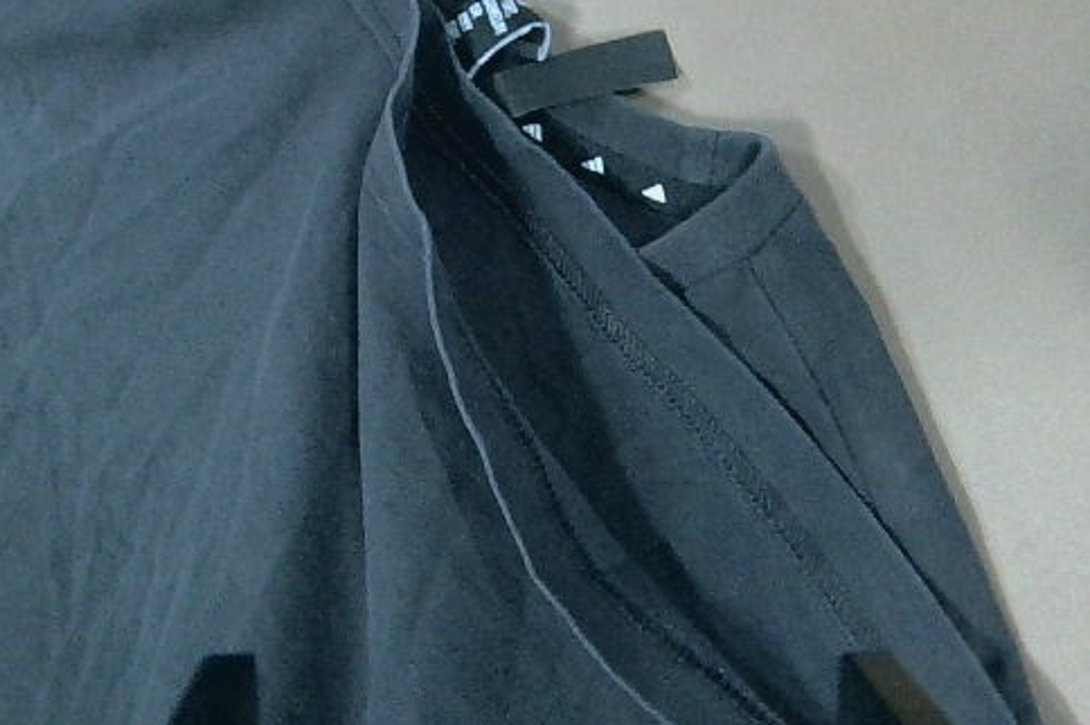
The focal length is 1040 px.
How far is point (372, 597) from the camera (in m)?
0.29
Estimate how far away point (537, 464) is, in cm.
27.0
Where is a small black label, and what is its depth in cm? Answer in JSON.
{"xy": [579, 68], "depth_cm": 28.2}
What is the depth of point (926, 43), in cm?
25.5
